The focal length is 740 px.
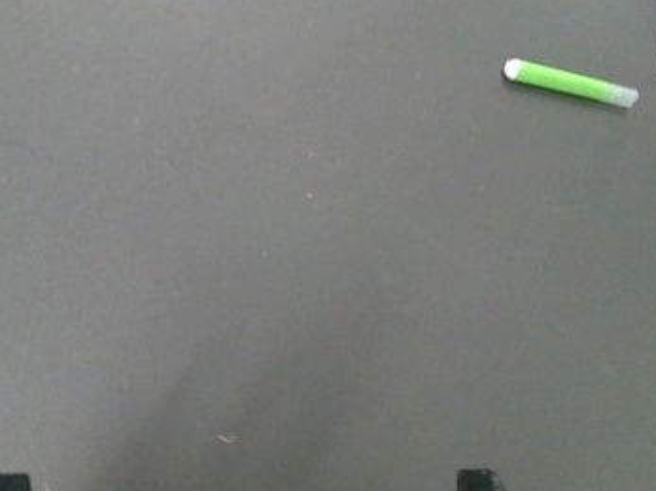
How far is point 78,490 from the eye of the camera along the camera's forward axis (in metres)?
0.35

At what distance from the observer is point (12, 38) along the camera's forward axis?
0.40 m

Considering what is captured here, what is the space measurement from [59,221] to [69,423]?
106mm

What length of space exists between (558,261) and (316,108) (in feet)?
0.69

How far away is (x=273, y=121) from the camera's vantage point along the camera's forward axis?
46.5 cm

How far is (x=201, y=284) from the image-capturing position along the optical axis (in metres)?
0.41

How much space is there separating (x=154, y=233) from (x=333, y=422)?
14.9cm

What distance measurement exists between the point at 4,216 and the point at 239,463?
180 millimetres

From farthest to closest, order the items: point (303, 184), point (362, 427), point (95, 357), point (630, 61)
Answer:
1. point (630, 61)
2. point (303, 184)
3. point (362, 427)
4. point (95, 357)

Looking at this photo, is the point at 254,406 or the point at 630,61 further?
the point at 630,61

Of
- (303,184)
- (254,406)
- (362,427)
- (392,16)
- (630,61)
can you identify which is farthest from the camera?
(630,61)

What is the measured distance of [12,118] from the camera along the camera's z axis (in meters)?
0.39

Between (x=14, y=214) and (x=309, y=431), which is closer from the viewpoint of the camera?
(x=14, y=214)

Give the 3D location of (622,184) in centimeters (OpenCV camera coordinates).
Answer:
(23.6, -4.9, 59.9)

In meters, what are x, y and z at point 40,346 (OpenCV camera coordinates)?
(-0.145, 0.051, 0.363)

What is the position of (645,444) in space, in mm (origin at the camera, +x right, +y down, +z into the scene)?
(224, 141, 528)

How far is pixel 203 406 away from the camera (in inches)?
15.46

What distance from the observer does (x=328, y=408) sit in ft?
1.40

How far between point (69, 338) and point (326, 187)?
18.5 cm

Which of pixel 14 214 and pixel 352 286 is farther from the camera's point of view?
pixel 352 286

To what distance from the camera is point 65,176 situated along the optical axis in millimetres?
394

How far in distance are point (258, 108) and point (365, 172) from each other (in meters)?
0.08

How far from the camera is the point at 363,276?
0.46 metres
